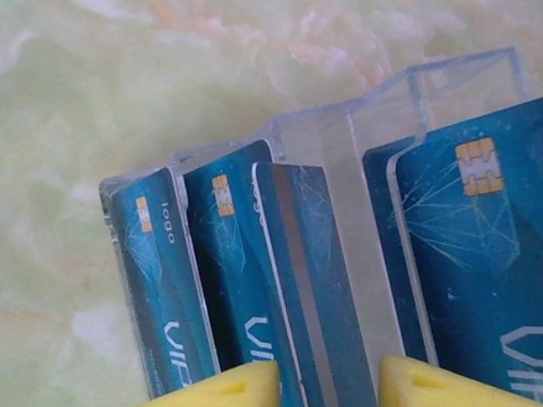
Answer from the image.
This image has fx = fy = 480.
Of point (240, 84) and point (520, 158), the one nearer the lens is point (520, 158).
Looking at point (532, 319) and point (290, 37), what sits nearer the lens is point (532, 319).
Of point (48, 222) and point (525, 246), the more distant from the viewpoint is point (48, 222).
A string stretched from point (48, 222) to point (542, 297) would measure 6in.
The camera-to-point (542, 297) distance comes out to 3in.
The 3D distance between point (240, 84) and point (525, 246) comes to 5in.
